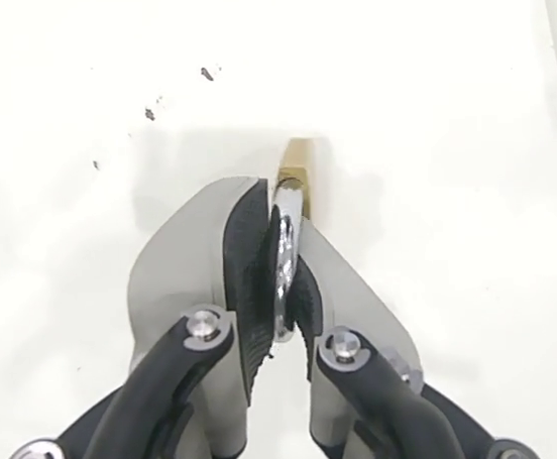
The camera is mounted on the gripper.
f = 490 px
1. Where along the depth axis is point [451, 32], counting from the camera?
Point [451, 32] is at a depth of 0.17 meters.
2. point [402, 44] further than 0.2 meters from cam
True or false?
False
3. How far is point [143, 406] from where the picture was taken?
The estimated depth of point [143, 406] from the camera is 0.08 meters.
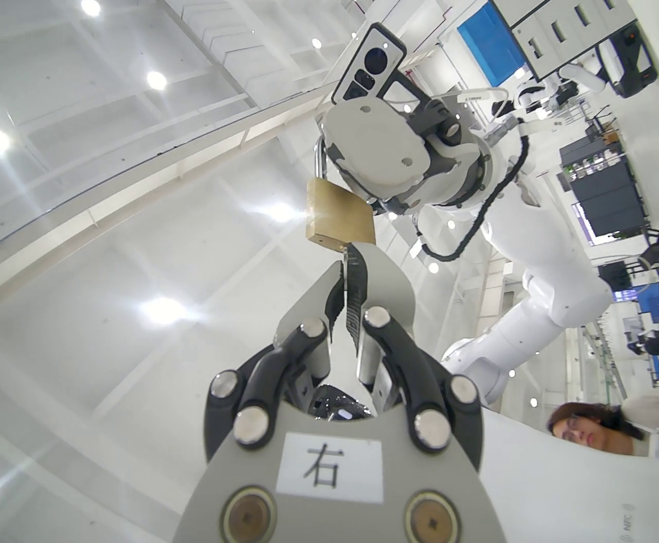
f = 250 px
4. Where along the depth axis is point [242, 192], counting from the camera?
Point [242, 192] is at a depth of 3.25 meters.
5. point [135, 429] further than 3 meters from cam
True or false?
False
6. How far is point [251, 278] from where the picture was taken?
The estimated depth of point [251, 278] from the camera is 2.98 meters.
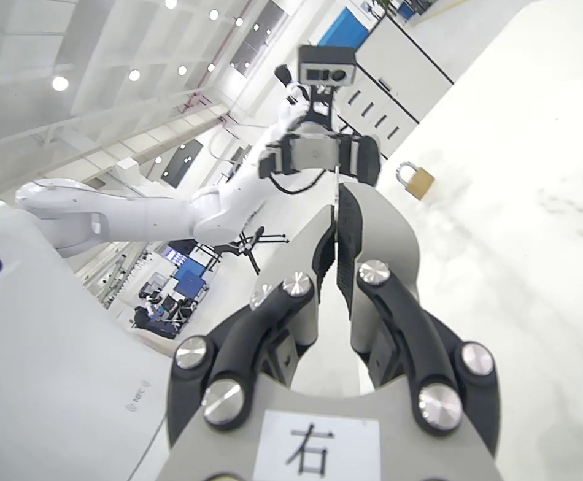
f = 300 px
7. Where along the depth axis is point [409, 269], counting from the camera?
Point [409, 269] is at a depth of 0.10 meters.
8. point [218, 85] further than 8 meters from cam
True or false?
False
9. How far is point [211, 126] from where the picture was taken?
The estimated depth of point [211, 126] from the camera is 5.61 meters.
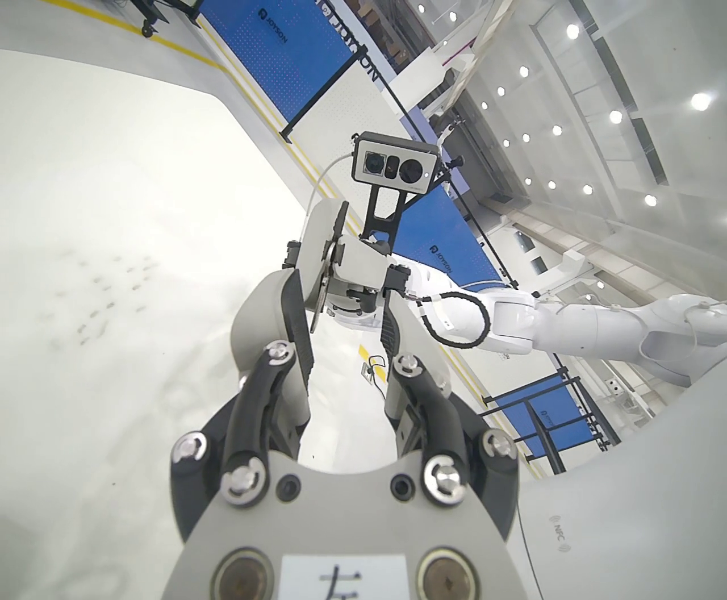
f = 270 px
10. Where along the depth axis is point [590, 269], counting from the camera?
Point [590, 269] is at a depth of 5.28 meters.
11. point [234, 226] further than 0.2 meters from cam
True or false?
True
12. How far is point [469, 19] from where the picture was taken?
The estimated depth of point [469, 19] from the camera is 4.18 meters.
